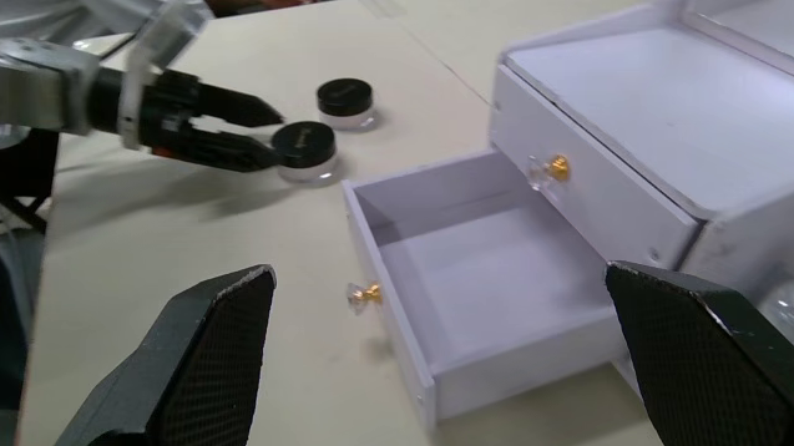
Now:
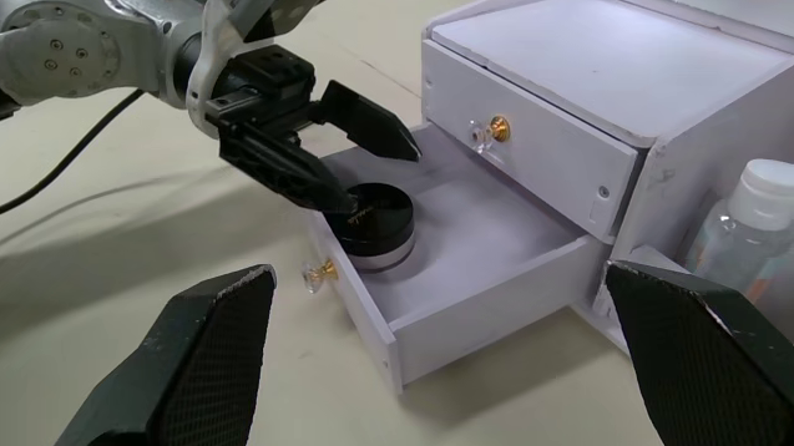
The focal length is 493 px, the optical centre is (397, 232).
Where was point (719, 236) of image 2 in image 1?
[776, 323]
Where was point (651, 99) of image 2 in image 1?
[724, 165]
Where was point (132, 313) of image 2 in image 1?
hidden
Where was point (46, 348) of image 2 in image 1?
[112, 310]
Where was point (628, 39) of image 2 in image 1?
[716, 89]
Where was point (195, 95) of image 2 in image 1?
moved
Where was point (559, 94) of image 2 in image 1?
[624, 146]
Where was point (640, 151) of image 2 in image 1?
[698, 222]
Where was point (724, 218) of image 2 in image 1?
[783, 304]
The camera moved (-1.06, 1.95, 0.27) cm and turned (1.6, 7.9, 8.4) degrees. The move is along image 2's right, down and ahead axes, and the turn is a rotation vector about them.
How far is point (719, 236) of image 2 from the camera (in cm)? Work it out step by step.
In image 1: (776, 323)
Lens distortion: small
Corrected for the turn = (776, 323) rotated by (-1.6, -7.9, -8.4) degrees = (688, 282)
Disparity in y = 282 - 236 = 46 px
Pixels from centre = 282 - 232 = 50 px
Depth = (focal length * move down - pixels from centre * move ahead) / disparity = (493 * 1.95 - 50 * 0.27) / 46 = (961.35 - 13.5) / 46 = 947.85 / 46 = 20.6 cm
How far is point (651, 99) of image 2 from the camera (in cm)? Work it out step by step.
In image 1: (724, 165)
Lens distortion: small
Corrected for the turn = (724, 165) rotated by (-1.6, -7.9, -8.4) degrees = (622, 145)
Disparity in y = 145 - 99 = 46 px
Pixels from centre = 145 - 232 = -87 px
Depth = (focal length * move down - pixels from centre * move ahead) / disparity = (493 * 1.95 - (-87) * 0.27) / 46 = (961.35 - (-23.49)) / 46 = 984.84 / 46 = 21.4 cm
